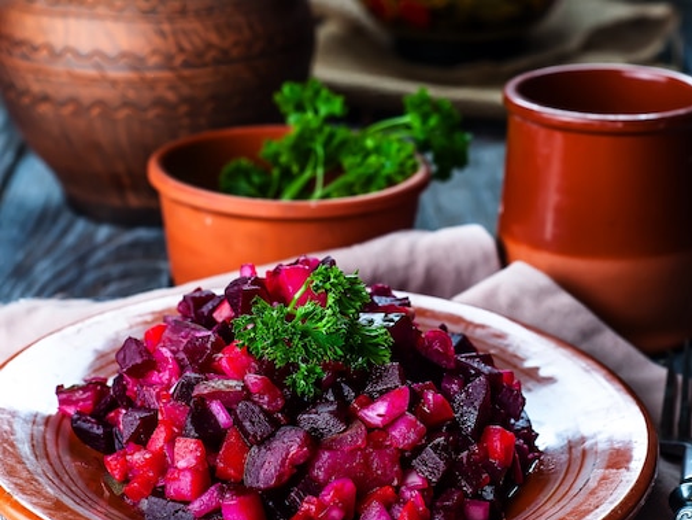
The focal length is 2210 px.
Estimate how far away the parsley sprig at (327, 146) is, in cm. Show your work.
Edges: (229, 161), (468, 160)
Real size ≈ 11.1 cm
Size in pixels = √((468 − 229)² + (161 − 160)²) = 239 px
Depth = focal length × real size / size in pixels = 2210 × 11.1 / 239 = 102.6 cm
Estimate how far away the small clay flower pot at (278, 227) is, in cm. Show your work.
Edges: (164, 225), (429, 166)
Real size ≈ 12.1 cm
Size in pixels = √((429 − 164)² + (225 − 166)²) = 271 px
Depth = focal length × real size / size in pixels = 2210 × 12.1 / 271 = 98.7 cm
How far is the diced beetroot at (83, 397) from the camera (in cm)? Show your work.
Edges: (57, 403), (110, 393)
Real size ≈ 2.0 cm
Size in pixels = √((110 − 57)² + (403 − 393)²) = 54 px
Depth = focal length × real size / size in pixels = 2210 × 2.0 / 54 = 81.9 cm
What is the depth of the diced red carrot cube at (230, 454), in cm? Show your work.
Edges: (236, 426), (224, 481)
Real size ≈ 2.0 cm
Size in pixels = √((236 − 224)² + (481 − 426)²) = 56 px
Depth = focal length × real size / size in pixels = 2210 × 2.0 / 56 = 78.9 cm
